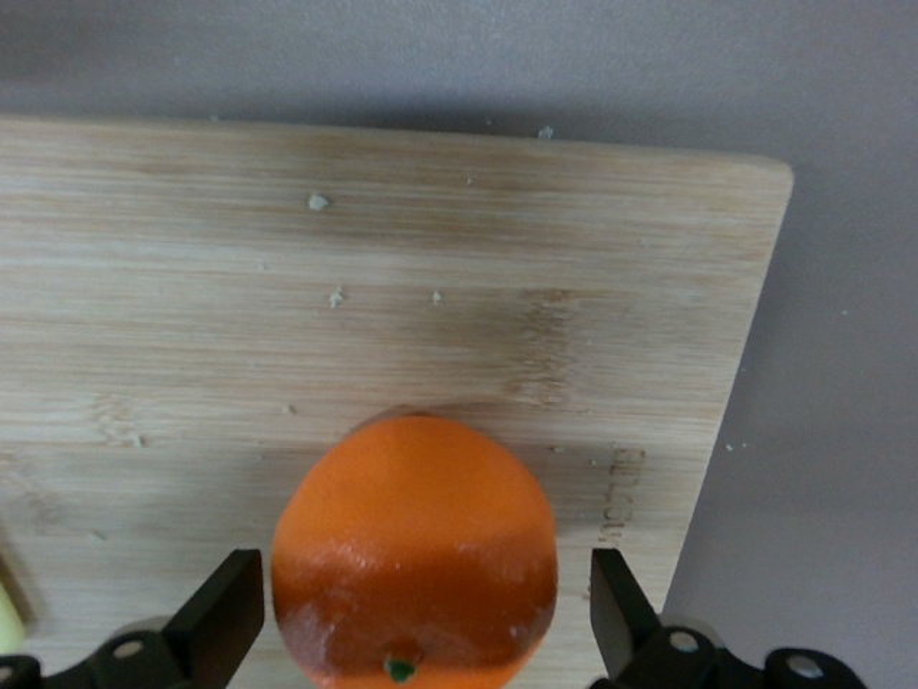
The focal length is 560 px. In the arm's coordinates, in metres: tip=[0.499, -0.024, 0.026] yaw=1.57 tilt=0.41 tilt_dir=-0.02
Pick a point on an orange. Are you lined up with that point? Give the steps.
Orange: pixel (416, 556)
Going straight down, the gripper lands at: (431, 520)
Offset right in the image: about 0.001 m
Offset up in the image: about 0.037 m (as if seen from straight overhead; perspective puts the point's pixel below the landing spot)
Image right, in the arm's axes = (cos(yaw), sin(yaw)) = (cos(1.57), sin(1.57)) = (0.001, 1.000)
Image up, in the arm's axes = (-sin(yaw), cos(yaw)) = (-1.000, 0.001)
Move = offset right * image right + offset up * image up = 0.001 * (0.001, 1.000) + 0.037 * (-1.000, 0.001) = (-0.037, 0.001) m
Goal = tip + move = (0.499, -0.024) + (-0.037, 0.001) = (0.462, -0.023) m
Length of the move = sqrt((-0.037)^2 + 0.001^2) = 0.037 m
Lined up (within 0.02 m)? 0.037 >= 0.02, so no
